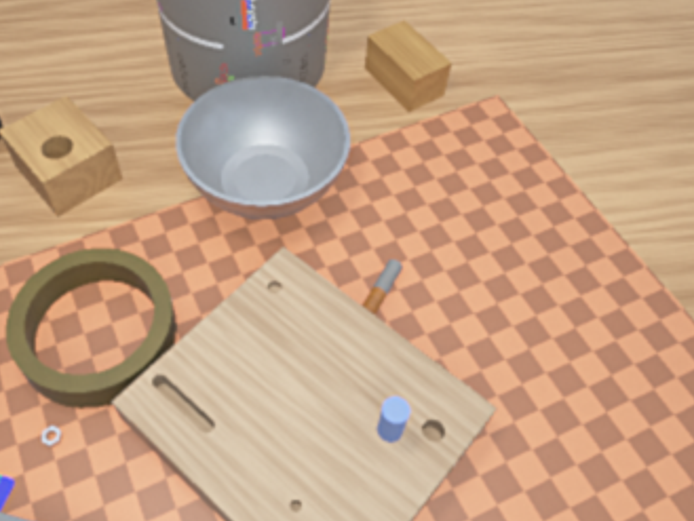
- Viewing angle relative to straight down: 33°
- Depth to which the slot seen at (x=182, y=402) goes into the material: 14 mm
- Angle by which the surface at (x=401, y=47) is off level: 1°
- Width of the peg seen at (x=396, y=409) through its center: 14 mm
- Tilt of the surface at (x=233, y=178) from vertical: 84°
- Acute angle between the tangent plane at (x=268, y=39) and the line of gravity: 1°
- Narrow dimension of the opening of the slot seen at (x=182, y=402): 9 mm
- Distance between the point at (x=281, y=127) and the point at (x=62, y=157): 158 mm
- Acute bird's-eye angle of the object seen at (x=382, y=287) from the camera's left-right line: 62°
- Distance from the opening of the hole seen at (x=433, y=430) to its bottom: 12 mm
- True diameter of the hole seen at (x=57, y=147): 22 mm
